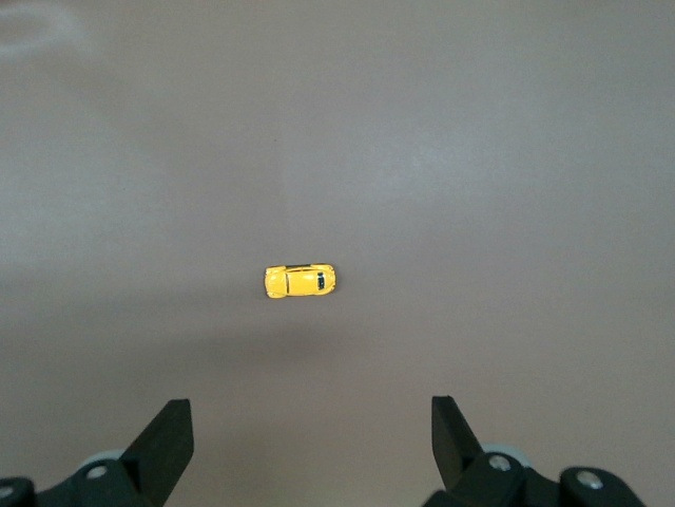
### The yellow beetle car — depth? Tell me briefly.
Roughly 594 millimeters from the viewpoint.

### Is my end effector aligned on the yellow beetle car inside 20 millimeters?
No.

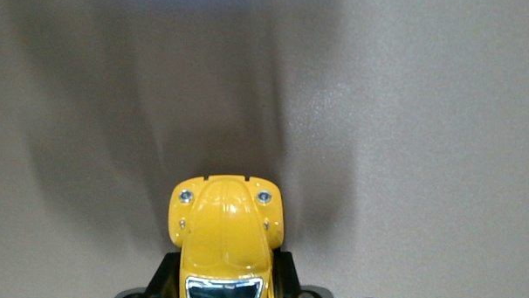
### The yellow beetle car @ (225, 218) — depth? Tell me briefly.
Roughly 127 millimeters from the viewpoint.

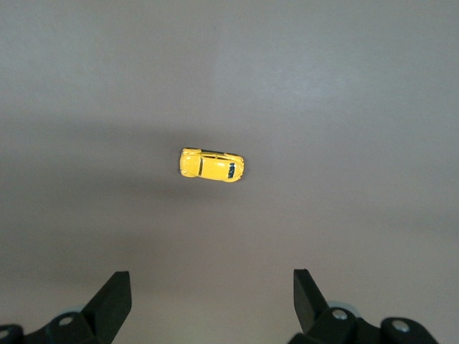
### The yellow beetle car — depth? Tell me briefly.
Roughly 433 millimeters from the viewpoint.

